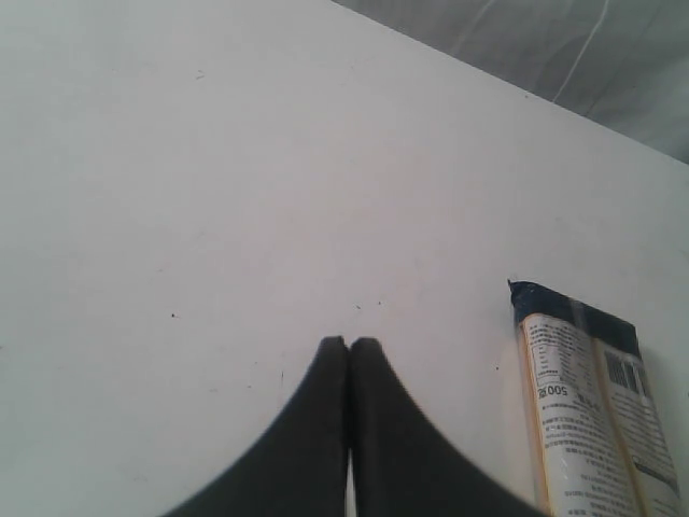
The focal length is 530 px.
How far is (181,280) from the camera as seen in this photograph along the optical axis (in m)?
0.292

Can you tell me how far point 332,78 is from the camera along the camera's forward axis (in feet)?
1.722

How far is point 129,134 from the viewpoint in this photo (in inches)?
14.52

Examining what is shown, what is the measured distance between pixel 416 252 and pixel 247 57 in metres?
0.264

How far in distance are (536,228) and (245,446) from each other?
30.4 cm

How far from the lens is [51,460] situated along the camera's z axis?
0.212 metres

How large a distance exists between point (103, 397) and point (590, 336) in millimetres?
274

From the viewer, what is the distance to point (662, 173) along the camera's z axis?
1.977 feet

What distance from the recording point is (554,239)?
43.7 centimetres

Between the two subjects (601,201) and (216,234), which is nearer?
(216,234)

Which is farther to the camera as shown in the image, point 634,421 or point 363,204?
point 363,204

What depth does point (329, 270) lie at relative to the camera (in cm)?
33.1

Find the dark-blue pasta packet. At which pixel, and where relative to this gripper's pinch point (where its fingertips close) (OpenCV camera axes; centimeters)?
(599, 415), offset (13.2, 6.2, 15.8)

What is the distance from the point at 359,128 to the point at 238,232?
0.184 meters

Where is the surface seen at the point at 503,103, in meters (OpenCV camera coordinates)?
(0.184, -0.149, 0.609)

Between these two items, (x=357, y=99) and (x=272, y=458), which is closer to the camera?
(x=272, y=458)

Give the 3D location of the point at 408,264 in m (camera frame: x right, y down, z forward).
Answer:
(0.045, 0.020, 0.359)

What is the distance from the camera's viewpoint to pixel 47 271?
10.71 inches
